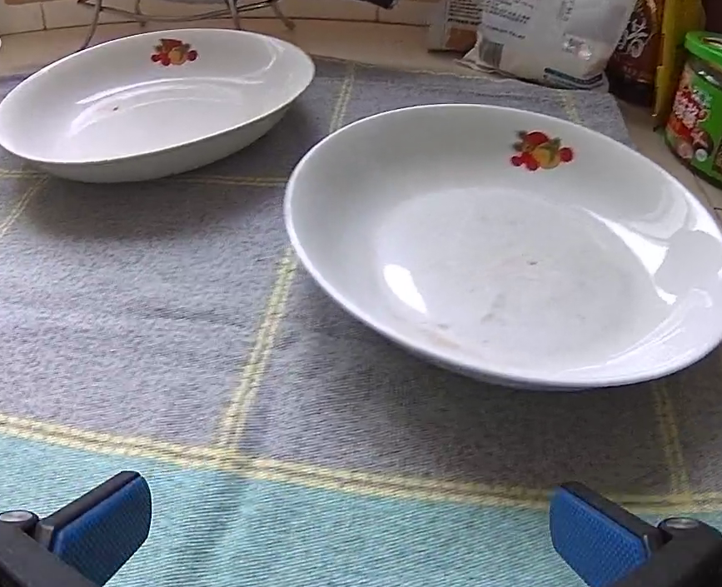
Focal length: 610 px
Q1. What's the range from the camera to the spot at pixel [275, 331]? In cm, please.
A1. Looks like 22.2 cm.

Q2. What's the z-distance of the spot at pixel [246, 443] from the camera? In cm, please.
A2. Roughly 18.6 cm from the viewpoint.

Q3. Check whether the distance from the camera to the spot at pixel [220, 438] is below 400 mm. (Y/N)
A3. Y

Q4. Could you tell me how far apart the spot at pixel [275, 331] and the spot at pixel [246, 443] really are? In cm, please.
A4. Around 4.9 cm, point to point.

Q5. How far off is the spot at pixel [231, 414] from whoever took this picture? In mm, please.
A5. 193 mm from the camera.

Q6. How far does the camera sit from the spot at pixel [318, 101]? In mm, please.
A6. Roughly 367 mm.

